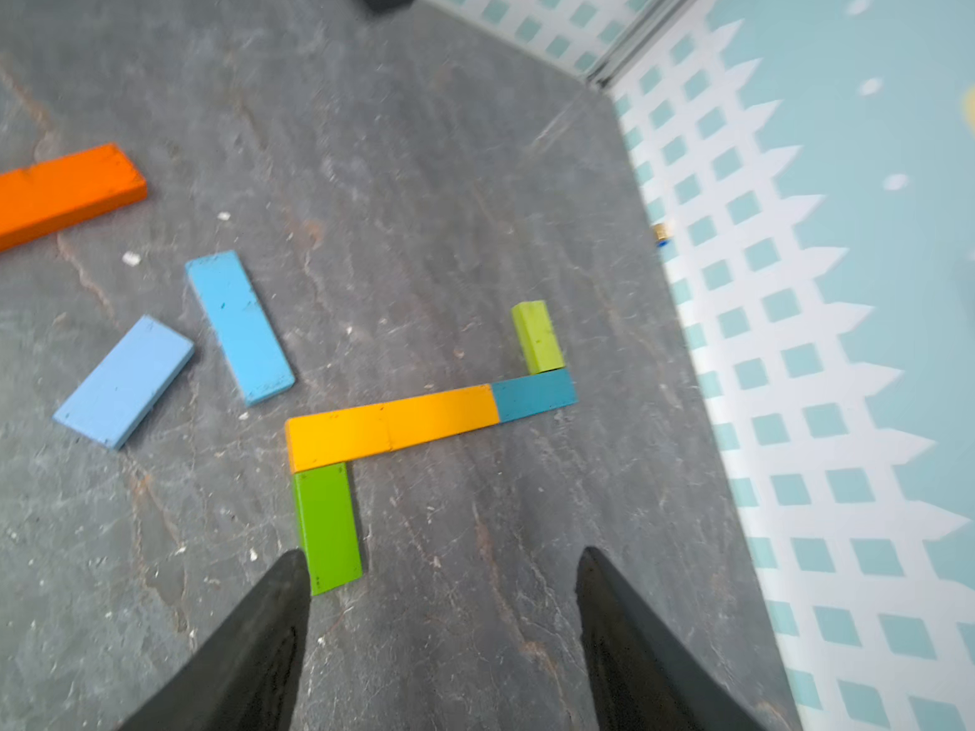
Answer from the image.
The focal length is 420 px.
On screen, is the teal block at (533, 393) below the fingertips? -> no
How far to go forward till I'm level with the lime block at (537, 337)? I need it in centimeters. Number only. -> 27.4
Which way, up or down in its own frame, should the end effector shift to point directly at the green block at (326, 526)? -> down
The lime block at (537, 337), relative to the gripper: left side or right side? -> right
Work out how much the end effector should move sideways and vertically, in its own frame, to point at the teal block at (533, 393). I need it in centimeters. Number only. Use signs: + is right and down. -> [7.1, 10.2]
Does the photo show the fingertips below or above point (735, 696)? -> above
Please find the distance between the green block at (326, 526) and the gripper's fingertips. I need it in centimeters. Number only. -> 16.5
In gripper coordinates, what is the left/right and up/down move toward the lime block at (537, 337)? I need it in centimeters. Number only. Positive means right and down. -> [8.0, 7.4]
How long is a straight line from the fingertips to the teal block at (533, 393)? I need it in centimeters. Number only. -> 26.4
